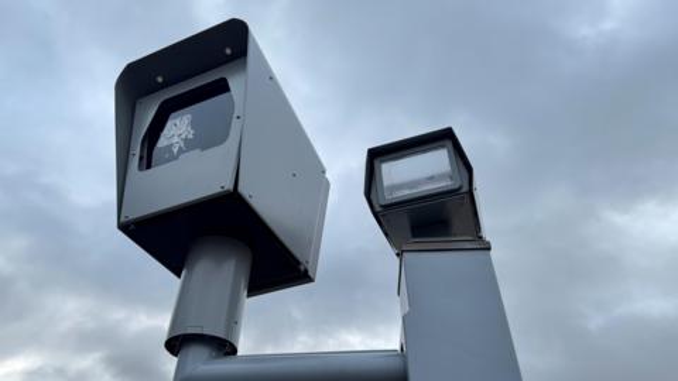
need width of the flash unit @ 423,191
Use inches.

Around 11.4 inches, I'd say.

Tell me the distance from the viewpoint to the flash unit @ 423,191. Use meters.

The depth is 1.789 meters.

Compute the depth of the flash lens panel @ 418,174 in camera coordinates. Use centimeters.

183.5 centimeters or so.

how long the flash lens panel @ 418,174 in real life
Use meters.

I'd say 0.193 meters.

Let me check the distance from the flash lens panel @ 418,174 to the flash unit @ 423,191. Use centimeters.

roughly 6.3 centimeters

